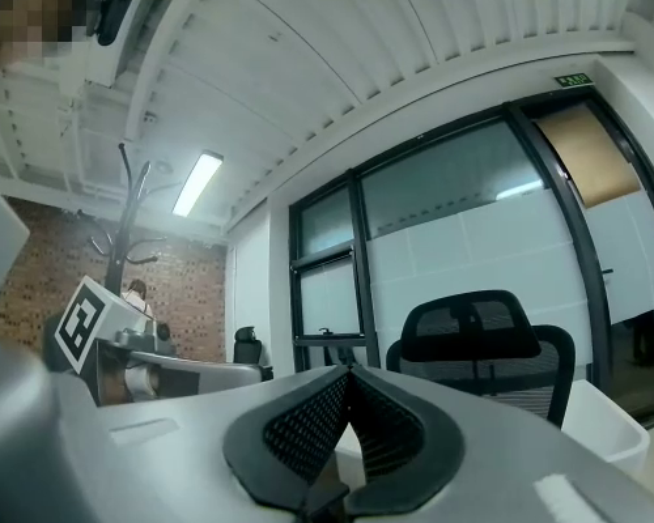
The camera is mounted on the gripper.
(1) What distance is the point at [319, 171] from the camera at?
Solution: Its depth is about 2062 millimeters.
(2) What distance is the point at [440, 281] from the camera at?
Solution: Its depth is about 1280 millimeters.
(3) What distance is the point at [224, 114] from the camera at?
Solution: Its depth is about 1517 millimeters.
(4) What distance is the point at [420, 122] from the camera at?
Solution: Its depth is about 1405 millimeters.
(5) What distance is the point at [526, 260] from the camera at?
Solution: Its depth is about 898 millimeters.
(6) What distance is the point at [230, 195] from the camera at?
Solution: Its depth is about 2673 millimeters.
